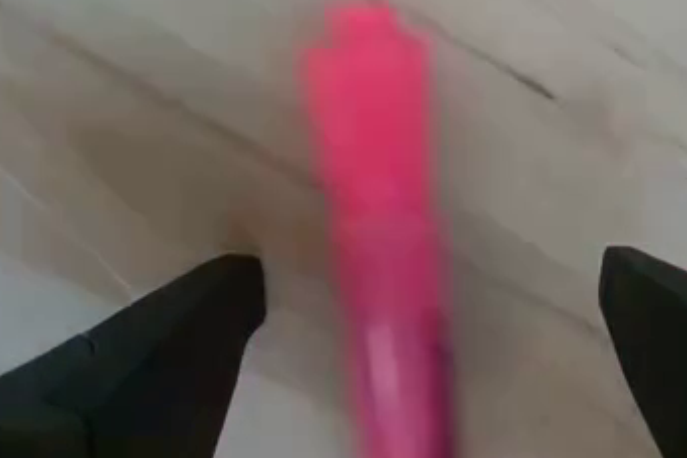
[request] Please report the up or down distance, in the wrist camera image, between the gripper's pointing line and the pink marker at pixel 377,255. In inches, please. Reply in plain English.
[reply] According to the wrist camera, the pink marker at pixel 377,255 sits relative to the claw's center line at 0.3in up.
[request] What lateral offset do the fingertips have to make up to be aligned with the pink marker at pixel 377,255? In inches, please. Reply in plain English.
[reply] The off-center distance of the pink marker at pixel 377,255 from the gripper centerline is 0.3in left.
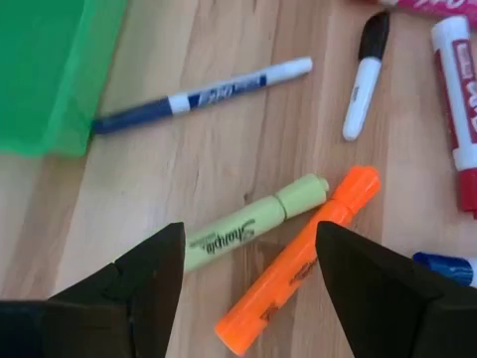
[request] Please report the up or down distance, in the wrist camera image, between the gripper's pointing line and the black-capped marker at pixel 364,73. In inches, please. Reply in plain English.
[reply] According to the wrist camera, the black-capped marker at pixel 364,73 sits relative to the claw's center line at 2.0in up.
[request] What lateral offset do the fingertips have to make up to be aligned with the green bin at pixel 14,74? In inches, please. Reply in plain English.
[reply] The off-center distance of the green bin at pixel 14,74 from the gripper centerline is 5.5in left.
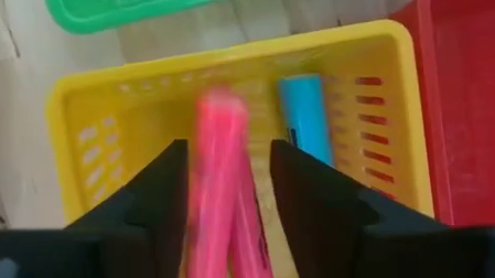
[request] What lateral offset do the fingertips have to make up to be aligned with the blue marker at pixel 304,115? In inches, please. Reply in plain English.
[reply] The off-center distance of the blue marker at pixel 304,115 from the gripper centerline is 1.3in right.
